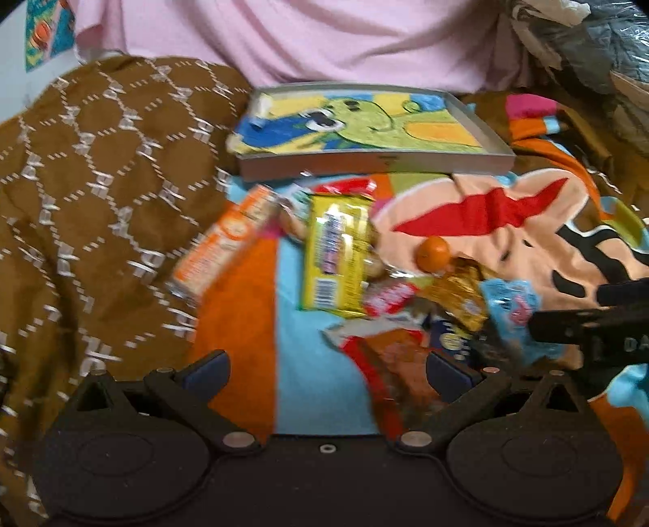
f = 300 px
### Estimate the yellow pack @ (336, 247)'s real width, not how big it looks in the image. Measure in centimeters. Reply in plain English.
The estimated width of the yellow pack @ (336, 247) is 5.0 centimeters.

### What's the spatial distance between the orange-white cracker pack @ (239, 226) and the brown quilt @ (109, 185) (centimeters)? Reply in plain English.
The orange-white cracker pack @ (239, 226) and the brown quilt @ (109, 185) are 17.3 centimeters apart.

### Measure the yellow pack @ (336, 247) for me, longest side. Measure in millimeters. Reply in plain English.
The length of the yellow pack @ (336, 247) is about 100 millimeters.

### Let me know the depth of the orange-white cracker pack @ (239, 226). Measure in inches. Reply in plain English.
The camera sees the orange-white cracker pack @ (239, 226) at a depth of 10.1 inches.

